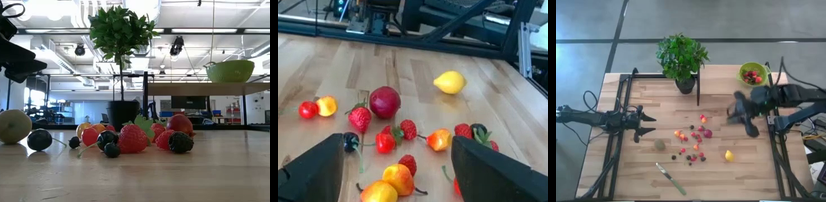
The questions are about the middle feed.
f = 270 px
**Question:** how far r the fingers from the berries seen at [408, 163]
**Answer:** 8.0 inches

